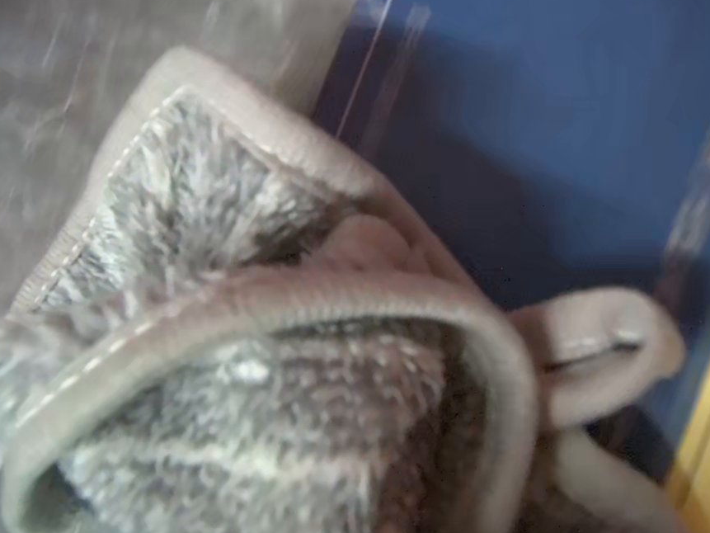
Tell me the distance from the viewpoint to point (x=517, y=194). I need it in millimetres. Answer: It's about 97 millimetres away.
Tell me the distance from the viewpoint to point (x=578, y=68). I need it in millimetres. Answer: It's about 95 millimetres away.
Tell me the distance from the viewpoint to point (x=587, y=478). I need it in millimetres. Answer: It's about 79 millimetres away.
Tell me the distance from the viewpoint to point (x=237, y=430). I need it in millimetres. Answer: It's about 65 millimetres away.
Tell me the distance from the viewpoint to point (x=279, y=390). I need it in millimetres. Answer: It's about 65 millimetres away.
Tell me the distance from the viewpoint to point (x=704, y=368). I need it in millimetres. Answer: It's about 79 millimetres away.
